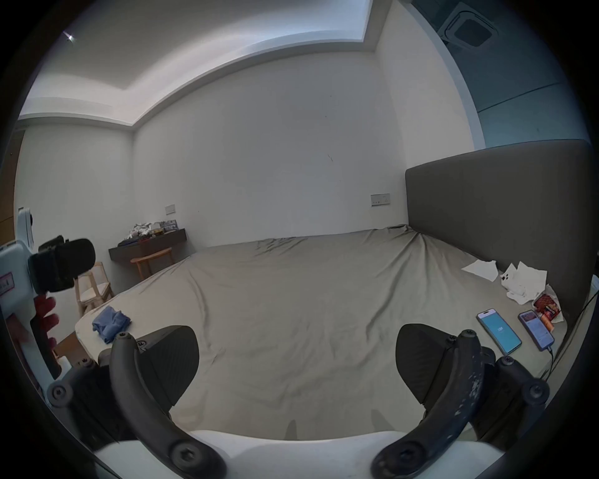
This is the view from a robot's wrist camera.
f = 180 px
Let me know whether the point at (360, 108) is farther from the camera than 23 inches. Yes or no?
yes
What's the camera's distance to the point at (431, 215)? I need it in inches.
about 38.0 inches
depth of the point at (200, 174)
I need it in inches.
about 61.2 inches
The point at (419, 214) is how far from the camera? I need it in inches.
about 45.1 inches
